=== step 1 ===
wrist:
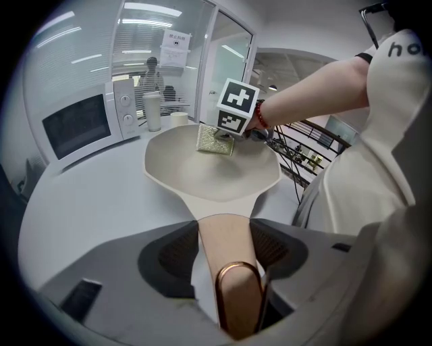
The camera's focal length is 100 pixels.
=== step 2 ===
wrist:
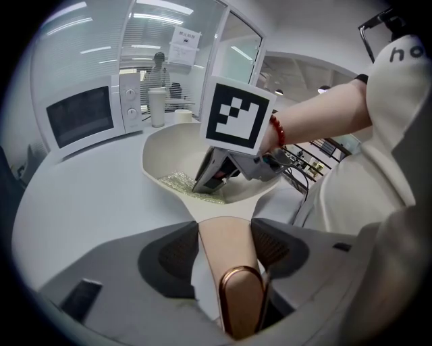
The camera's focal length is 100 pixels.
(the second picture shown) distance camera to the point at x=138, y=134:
37.0 cm
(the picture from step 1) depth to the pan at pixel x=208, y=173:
28.5 cm
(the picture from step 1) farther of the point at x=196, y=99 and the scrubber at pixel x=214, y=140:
the point at x=196, y=99
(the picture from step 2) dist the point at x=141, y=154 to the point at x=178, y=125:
16.9 cm
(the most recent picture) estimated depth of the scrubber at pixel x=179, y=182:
19.1 cm
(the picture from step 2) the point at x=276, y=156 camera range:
16.1 cm
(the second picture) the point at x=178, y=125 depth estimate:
28.2 cm
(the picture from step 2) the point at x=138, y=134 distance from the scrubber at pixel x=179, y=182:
39.4 cm
